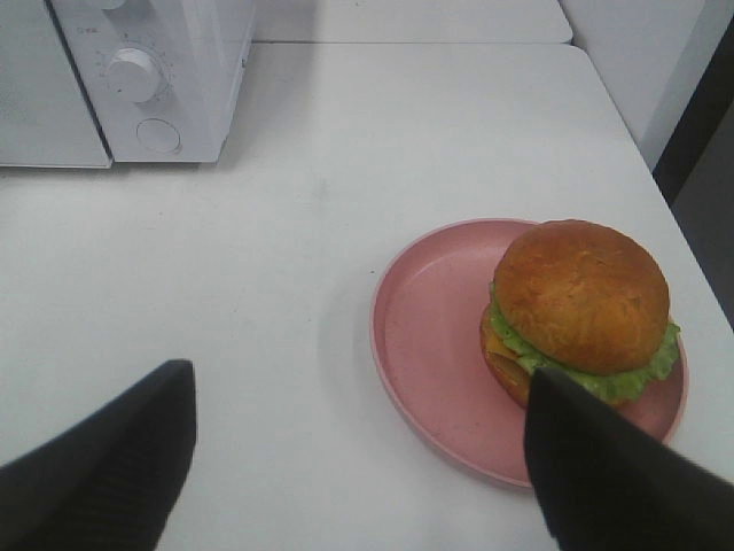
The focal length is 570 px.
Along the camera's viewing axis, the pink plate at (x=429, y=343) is 40.3 centimetres out.
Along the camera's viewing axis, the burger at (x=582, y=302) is 32.4 centimetres out.
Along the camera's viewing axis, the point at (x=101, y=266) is 45.3 centimetres out.
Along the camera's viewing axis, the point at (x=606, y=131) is 57.9 centimetres out.
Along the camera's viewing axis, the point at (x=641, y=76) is 56.4 centimetres out.
